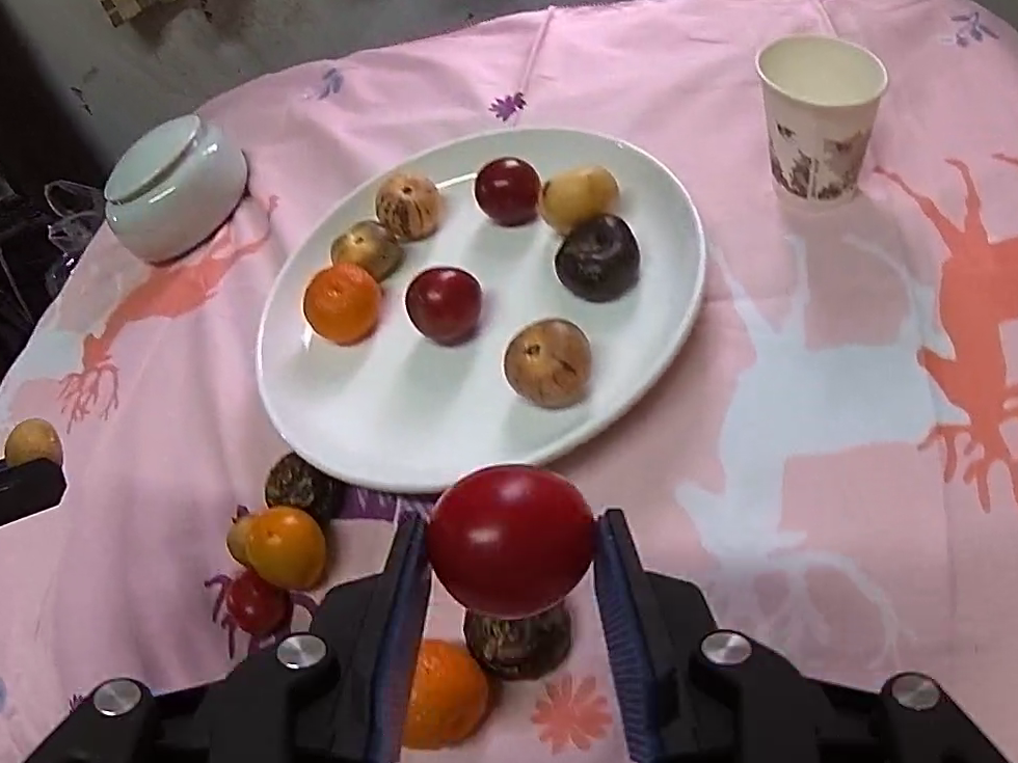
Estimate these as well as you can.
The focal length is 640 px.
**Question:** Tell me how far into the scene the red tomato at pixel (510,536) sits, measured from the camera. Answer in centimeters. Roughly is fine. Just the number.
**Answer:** 12

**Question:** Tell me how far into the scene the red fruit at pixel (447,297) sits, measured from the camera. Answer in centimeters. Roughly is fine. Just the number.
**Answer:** 33

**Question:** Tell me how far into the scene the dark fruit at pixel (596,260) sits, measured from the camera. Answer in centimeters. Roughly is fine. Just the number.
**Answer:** 33

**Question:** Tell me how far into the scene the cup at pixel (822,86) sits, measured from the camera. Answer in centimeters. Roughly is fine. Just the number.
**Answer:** 31

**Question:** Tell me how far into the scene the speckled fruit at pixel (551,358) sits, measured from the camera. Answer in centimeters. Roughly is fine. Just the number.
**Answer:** 29

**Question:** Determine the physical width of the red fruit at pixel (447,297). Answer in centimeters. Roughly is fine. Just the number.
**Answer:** 4

